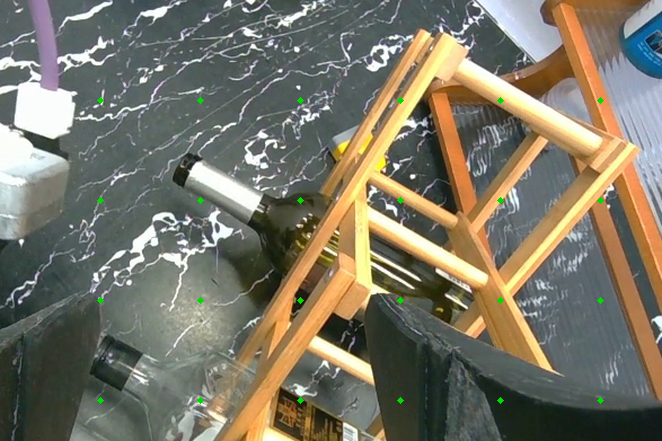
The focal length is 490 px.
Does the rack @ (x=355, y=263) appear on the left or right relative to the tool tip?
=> right
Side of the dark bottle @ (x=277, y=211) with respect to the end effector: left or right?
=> right
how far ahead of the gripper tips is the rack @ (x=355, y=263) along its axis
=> 5.6 centimeters
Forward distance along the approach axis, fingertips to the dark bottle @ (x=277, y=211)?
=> 17.9 centimeters
